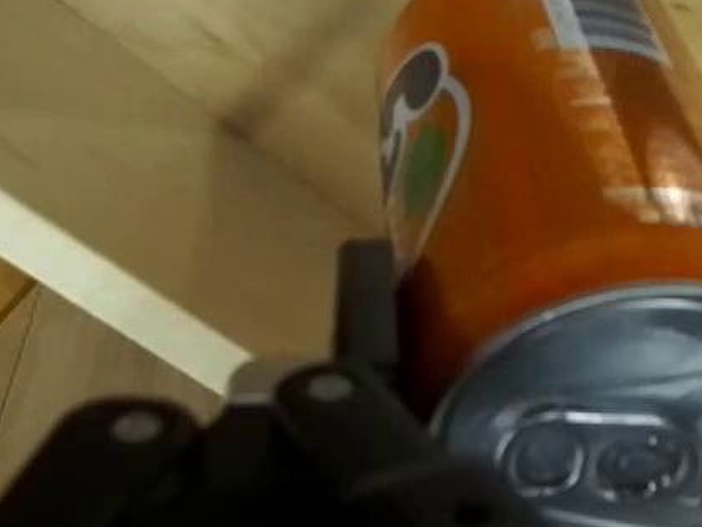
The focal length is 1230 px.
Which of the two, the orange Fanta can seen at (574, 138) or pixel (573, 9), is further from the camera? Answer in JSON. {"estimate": "pixel (573, 9)"}
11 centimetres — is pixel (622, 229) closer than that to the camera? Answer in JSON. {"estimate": false}
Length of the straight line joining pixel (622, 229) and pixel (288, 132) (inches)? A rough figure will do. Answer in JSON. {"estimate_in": 8}
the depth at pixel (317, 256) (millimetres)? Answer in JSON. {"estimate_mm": 313}
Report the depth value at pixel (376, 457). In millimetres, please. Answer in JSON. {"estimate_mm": 108}
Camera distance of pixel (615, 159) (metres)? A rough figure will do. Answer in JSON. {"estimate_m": 0.15}
